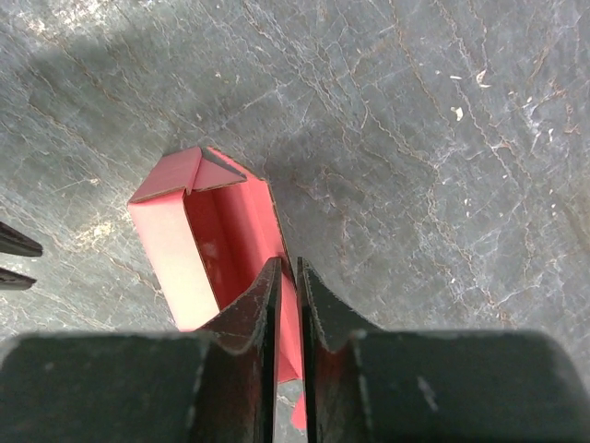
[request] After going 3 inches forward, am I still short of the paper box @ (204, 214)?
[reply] No
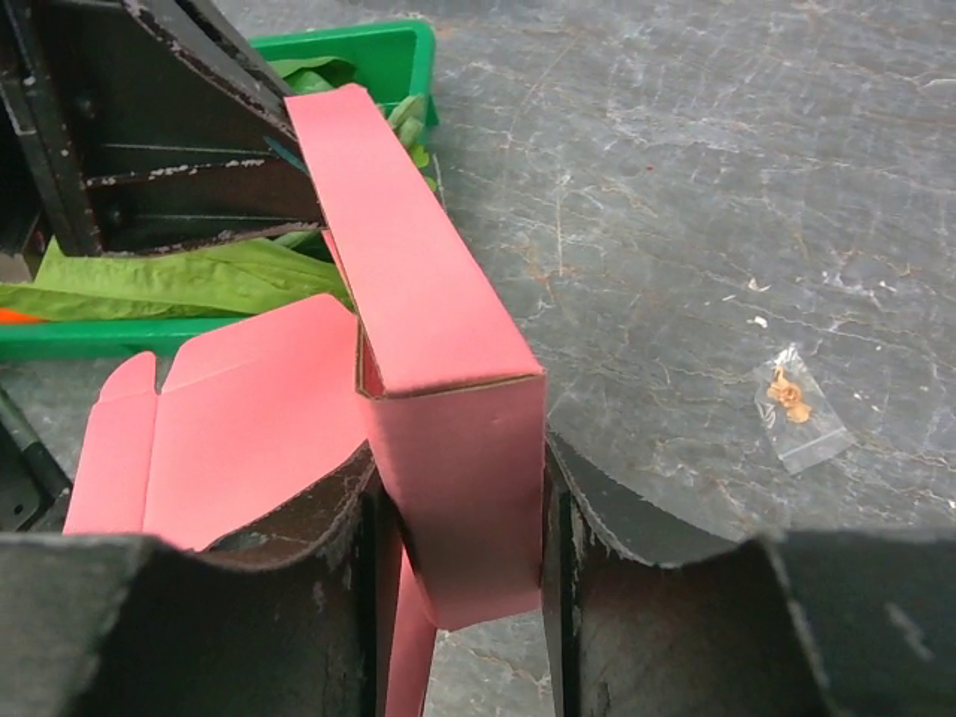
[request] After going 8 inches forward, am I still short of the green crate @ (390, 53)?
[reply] Yes
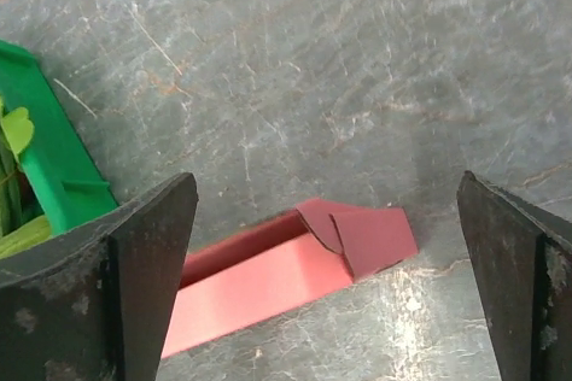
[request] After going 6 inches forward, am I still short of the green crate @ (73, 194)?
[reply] No
